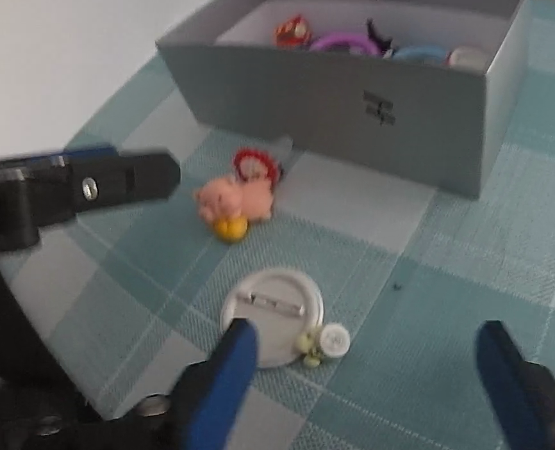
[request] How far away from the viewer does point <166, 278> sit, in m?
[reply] about 0.183 m
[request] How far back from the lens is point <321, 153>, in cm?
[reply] about 19.2 cm
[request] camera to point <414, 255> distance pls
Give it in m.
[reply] about 0.146 m
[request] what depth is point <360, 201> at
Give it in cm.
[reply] about 17.0 cm
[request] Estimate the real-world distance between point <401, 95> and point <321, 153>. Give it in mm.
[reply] about 66 mm
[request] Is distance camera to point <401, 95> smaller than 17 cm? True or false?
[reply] true
